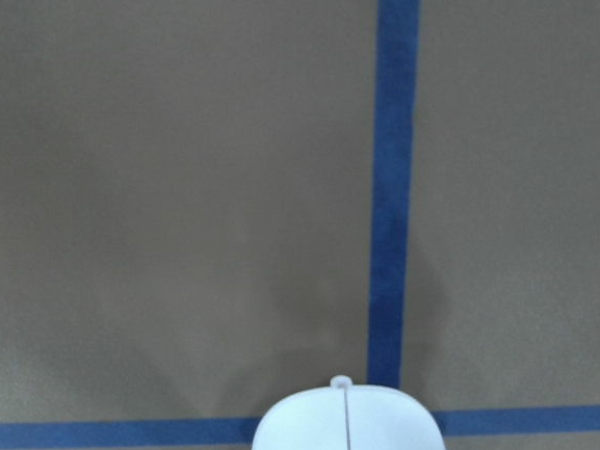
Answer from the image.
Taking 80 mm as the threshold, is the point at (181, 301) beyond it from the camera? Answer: Yes
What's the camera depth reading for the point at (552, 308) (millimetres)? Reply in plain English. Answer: The z-distance from the camera to the point at (552, 308) is 140 mm.
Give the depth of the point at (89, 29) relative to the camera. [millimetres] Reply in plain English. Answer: The camera sees the point at (89, 29) at a depth of 118 mm.
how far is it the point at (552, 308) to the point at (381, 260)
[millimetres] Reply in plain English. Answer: The estimated distance from the point at (381, 260) to the point at (552, 308) is 54 mm.
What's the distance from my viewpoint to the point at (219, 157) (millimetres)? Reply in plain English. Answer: The camera is separated from the point at (219, 157) by 126 mm.
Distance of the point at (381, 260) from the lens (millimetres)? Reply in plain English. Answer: The picture puts the point at (381, 260) at a depth of 135 mm.
